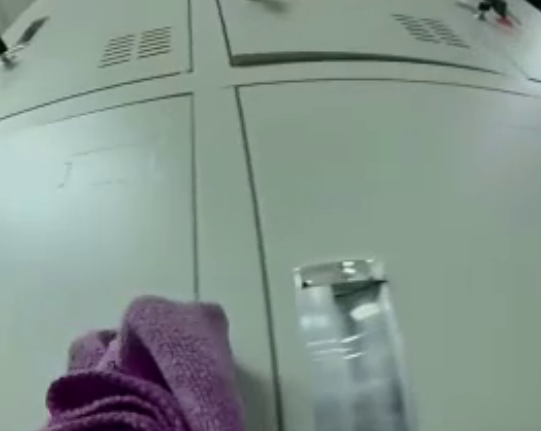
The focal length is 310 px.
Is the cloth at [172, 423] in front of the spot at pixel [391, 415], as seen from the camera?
yes
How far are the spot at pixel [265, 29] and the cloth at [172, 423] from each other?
The direct distance between the spot at pixel [265, 29] and the cloth at [172, 423] works out to 315 mm.
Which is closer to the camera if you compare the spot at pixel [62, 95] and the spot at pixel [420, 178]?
Of the spot at pixel [62, 95] and the spot at pixel [420, 178], nearest the camera position is the spot at pixel [420, 178].
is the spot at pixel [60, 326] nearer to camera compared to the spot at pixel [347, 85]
yes
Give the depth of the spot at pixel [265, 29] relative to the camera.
From the lens, the spot at pixel [265, 29] is about 283 mm away.
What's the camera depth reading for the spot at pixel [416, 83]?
The distance between the lens and the spot at pixel [416, 83] is 246 mm.
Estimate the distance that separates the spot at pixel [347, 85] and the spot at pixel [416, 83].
In the real scene, the spot at pixel [347, 85] and the spot at pixel [416, 83] are separated by 60 mm, point to point.
